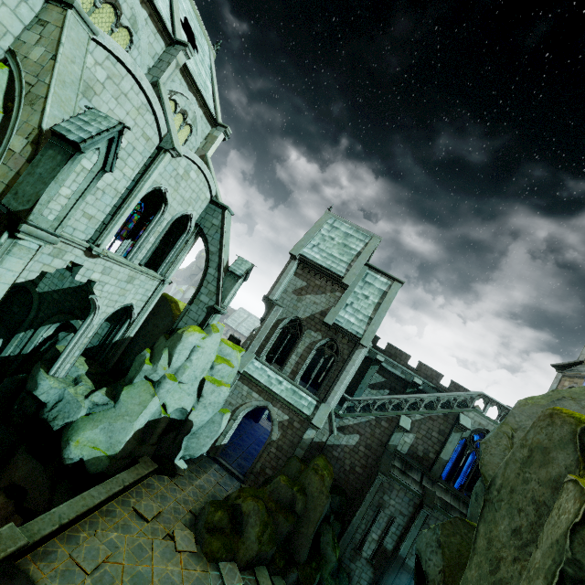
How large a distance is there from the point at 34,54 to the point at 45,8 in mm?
1686

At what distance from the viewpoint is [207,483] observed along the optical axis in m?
18.2

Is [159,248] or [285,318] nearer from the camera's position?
[159,248]

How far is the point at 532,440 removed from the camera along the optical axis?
4.95m

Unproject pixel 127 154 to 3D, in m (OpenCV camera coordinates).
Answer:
(-7.54, -6.33, 13.37)

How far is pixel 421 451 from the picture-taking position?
20312 millimetres

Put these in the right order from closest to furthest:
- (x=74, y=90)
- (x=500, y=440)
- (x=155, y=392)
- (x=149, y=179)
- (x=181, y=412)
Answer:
(x=74, y=90) < (x=500, y=440) < (x=149, y=179) < (x=155, y=392) < (x=181, y=412)

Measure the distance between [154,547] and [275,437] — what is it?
949 centimetres

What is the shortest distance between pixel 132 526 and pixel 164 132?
1805 centimetres

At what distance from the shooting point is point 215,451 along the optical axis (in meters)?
21.0

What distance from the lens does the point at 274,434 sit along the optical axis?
20625 mm

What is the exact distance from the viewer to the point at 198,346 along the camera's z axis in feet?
56.7

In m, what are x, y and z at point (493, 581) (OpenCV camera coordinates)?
(2.97, 4.28, 4.33)

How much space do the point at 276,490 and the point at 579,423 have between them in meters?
16.2

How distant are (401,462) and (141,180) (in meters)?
23.1

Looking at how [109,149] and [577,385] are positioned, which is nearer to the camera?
[109,149]

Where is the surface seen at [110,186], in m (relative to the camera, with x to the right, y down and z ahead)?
(-8.40, -4.86, 13.47)

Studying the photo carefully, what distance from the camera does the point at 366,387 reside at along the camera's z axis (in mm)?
23812

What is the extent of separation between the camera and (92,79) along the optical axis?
10.8 m

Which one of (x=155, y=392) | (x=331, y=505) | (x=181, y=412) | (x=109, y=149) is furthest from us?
(x=331, y=505)

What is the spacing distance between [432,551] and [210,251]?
57.0 ft

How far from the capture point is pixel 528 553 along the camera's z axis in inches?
162
